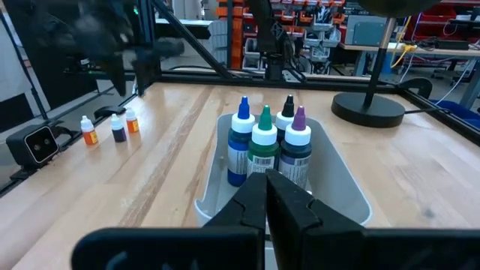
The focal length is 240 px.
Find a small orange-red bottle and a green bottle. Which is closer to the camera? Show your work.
Small orange-red bottle: pixel (88, 132), depth ≈ 39.9 cm
Green bottle: pixel (262, 145), depth ≈ 26.5 cm
Compare the depths: 26.5 < 39.9
Closer: green bottle
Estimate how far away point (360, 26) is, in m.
2.00
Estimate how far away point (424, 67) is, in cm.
350.7
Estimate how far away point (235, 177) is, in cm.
31.6
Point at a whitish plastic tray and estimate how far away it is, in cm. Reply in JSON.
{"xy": [332, 186], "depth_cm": 26.6}
